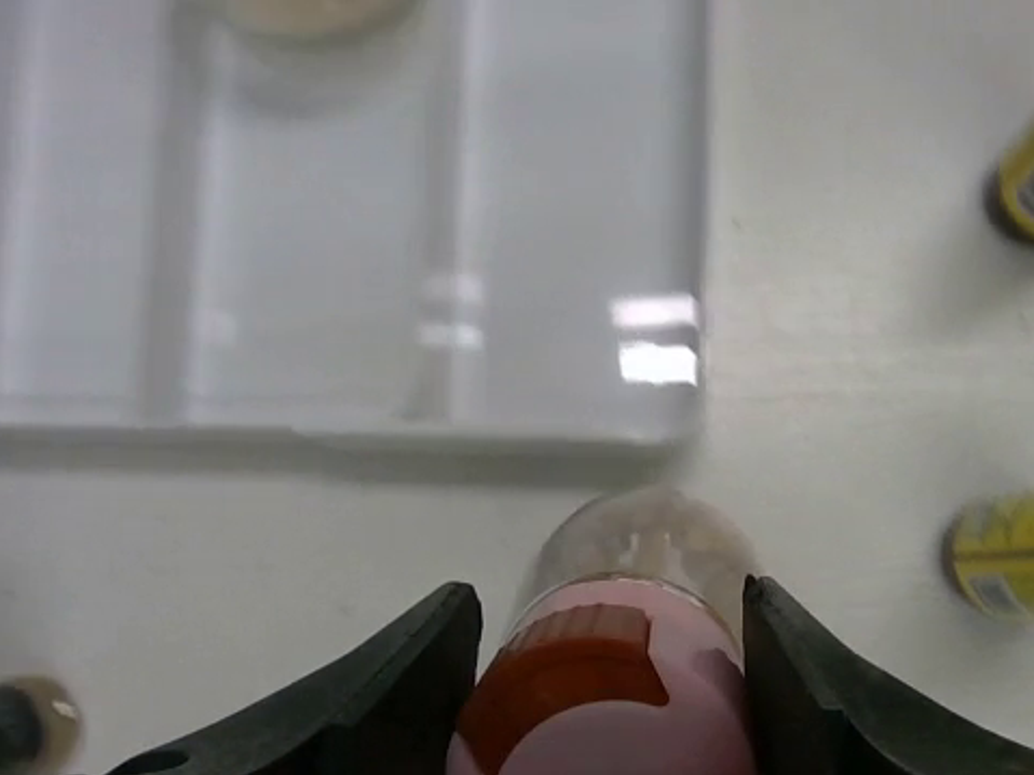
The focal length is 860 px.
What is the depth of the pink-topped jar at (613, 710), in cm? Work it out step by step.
True size: about 3.8 cm
Edges: (465, 710), (745, 710)
Apparent size = 745 - 465 = 280 px
Distance from the camera = focal length * true size / apparent size = 860 * 3.8 / 280 = 11.7 cm
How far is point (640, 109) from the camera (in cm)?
32.1
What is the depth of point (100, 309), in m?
0.325
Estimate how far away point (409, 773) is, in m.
0.100
